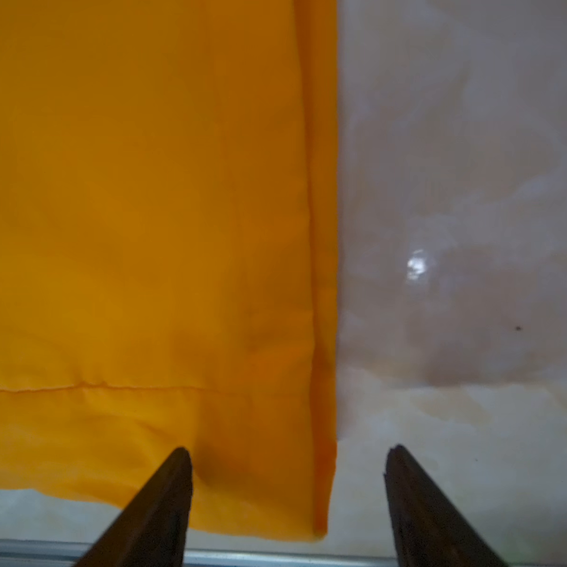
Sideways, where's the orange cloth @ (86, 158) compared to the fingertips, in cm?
Left 5.2 cm
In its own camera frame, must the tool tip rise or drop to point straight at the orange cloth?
Up
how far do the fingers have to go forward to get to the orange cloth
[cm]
2.8 cm
